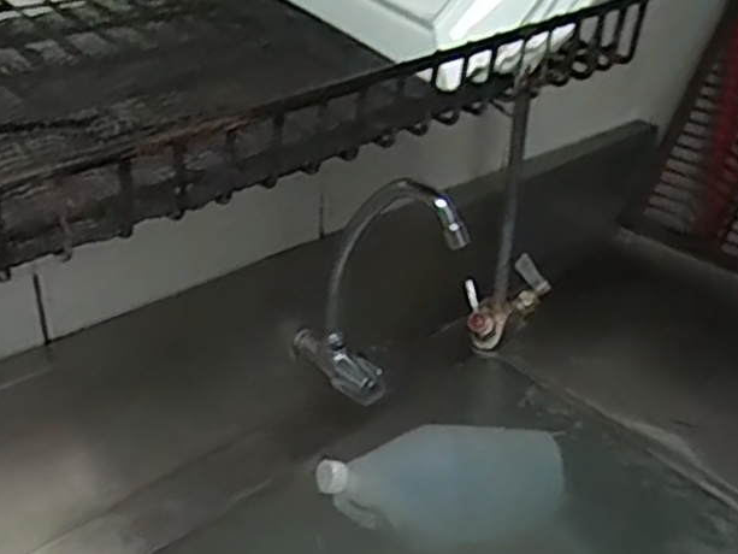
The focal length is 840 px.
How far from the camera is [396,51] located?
528 millimetres

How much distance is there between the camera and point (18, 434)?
0.763 m

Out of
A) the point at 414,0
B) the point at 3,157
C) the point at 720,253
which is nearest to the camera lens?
the point at 3,157

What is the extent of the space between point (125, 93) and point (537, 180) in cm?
100.2

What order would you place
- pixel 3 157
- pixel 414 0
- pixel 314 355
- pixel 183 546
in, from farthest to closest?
1. pixel 314 355
2. pixel 183 546
3. pixel 414 0
4. pixel 3 157

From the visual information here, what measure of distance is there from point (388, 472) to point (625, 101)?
656mm

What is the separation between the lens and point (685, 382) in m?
1.403

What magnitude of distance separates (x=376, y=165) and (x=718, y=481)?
1.558 feet

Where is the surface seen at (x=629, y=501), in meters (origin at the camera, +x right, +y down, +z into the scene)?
(0.267, 0.230, 0.857)

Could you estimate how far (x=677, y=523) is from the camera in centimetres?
82.9

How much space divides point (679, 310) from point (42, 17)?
3.572ft

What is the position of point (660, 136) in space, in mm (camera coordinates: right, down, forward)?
(422, -203, 1210)

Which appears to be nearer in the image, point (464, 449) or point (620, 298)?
point (464, 449)

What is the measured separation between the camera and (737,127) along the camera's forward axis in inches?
51.64

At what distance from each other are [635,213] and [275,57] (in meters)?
0.909

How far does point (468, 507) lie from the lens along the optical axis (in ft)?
2.809

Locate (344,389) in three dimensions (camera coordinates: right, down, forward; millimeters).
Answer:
(-23, 108, 803)

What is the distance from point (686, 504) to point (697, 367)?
0.585 metres

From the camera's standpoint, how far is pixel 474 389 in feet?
3.199

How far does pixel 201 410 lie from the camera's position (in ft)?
2.798

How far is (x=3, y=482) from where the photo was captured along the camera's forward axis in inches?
29.24

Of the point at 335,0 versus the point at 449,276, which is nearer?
the point at 335,0

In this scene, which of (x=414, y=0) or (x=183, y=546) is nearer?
(x=414, y=0)
